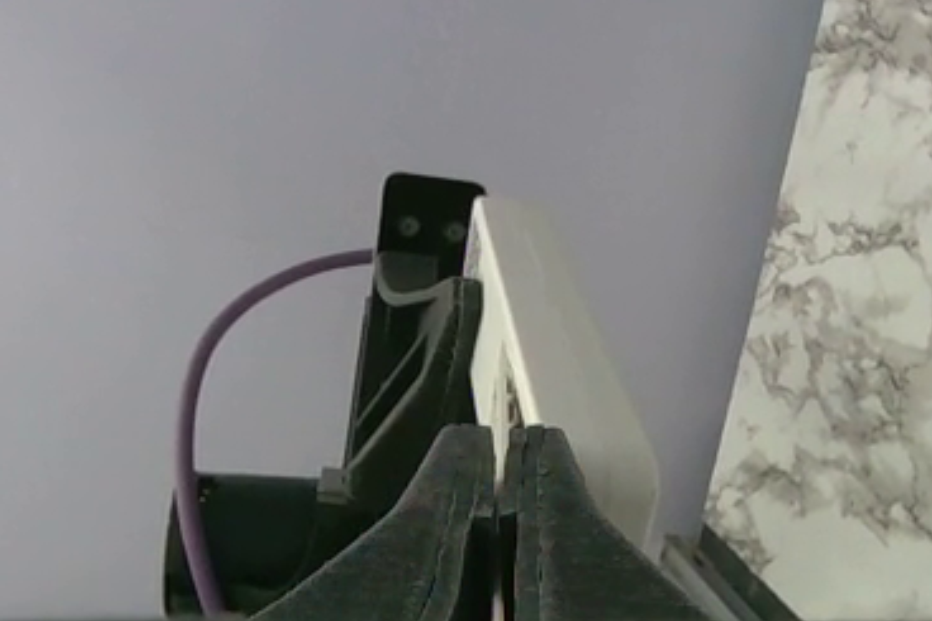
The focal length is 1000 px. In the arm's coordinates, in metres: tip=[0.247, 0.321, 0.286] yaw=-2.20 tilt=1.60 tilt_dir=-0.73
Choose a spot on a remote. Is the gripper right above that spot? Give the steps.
Remote: at (566, 353)
Going straight down, the gripper lands at: (637, 478)
Offset right in the image ≈ -0.015 m
Offset up in the image ≈ 0.038 m
Image right, in the arm's axes = (cos(yaw), sin(yaw)) = (cos(-2.20), sin(-2.20)) = (-0.589, -0.808)
Image up, in the arm's axes = (-sin(yaw), cos(yaw)) = (0.808, -0.589)
Move = offset right · image right + offset up · image up = -0.015 · (-0.589, -0.808) + 0.038 · (0.808, -0.589) = (0.040, -0.010) m
Target = tip + move = (0.247, 0.321) + (0.040, -0.010) = (0.287, 0.311) m
Length of the move = √(0.040² + (-0.010)²) = 0.041 m
Lined up (within 0.02 m)? 0.041 ≥ 0.02, so no
